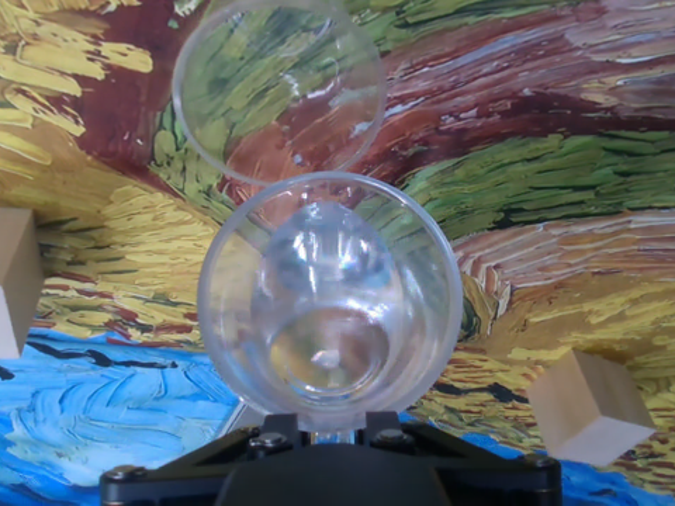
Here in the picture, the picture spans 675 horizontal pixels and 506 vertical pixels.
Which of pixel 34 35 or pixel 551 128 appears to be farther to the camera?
pixel 551 128

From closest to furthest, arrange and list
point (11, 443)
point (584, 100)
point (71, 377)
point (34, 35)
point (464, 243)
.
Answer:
point (34, 35) < point (584, 100) < point (464, 243) < point (71, 377) < point (11, 443)

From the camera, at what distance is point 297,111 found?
12.95 inches

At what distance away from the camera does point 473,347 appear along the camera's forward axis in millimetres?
484

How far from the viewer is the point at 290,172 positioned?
35.7 centimetres

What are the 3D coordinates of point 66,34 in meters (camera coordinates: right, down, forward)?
(-0.124, -0.100, 0.293)

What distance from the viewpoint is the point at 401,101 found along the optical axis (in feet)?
1.09

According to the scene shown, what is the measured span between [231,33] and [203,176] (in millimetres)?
86

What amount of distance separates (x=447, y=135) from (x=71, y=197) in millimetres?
212

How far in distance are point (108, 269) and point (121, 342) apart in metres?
0.06

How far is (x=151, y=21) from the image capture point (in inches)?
11.50

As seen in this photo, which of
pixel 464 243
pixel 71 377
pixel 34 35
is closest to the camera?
pixel 34 35

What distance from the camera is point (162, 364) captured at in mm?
466

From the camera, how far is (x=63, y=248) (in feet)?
1.25

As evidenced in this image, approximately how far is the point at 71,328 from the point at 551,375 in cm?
35.9

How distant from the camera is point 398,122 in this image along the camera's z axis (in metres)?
0.34

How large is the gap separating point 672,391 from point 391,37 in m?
0.42

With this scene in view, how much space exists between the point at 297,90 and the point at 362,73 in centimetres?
3.4

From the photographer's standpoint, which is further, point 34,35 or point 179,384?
point 179,384

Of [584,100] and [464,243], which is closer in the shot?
[584,100]

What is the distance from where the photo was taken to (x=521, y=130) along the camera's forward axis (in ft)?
1.15

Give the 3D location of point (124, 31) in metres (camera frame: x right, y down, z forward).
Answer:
(-0.098, -0.102, 0.294)

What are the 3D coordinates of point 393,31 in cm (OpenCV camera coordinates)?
(2.7, -10.7, 30.5)
